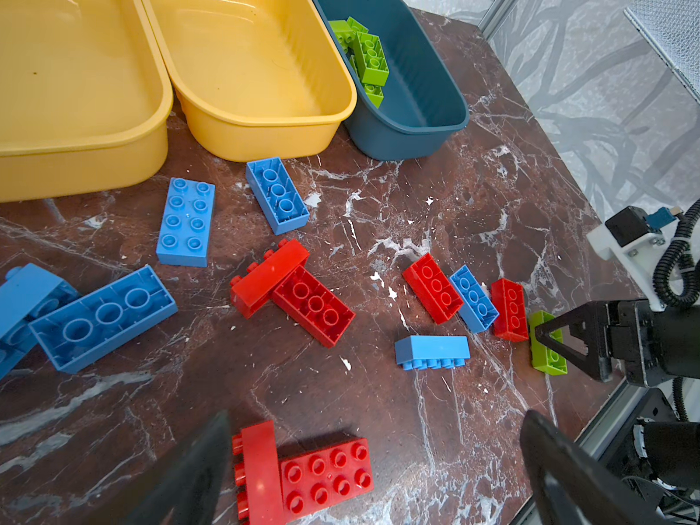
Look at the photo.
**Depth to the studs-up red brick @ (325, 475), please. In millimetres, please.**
About 207 mm from the camera.

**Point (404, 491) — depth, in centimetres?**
23.7 cm from the camera.

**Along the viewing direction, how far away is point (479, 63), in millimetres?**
592 mm.

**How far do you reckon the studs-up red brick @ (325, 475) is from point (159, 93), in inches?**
Approximately 11.4 in.

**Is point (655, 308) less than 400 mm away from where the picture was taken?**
yes

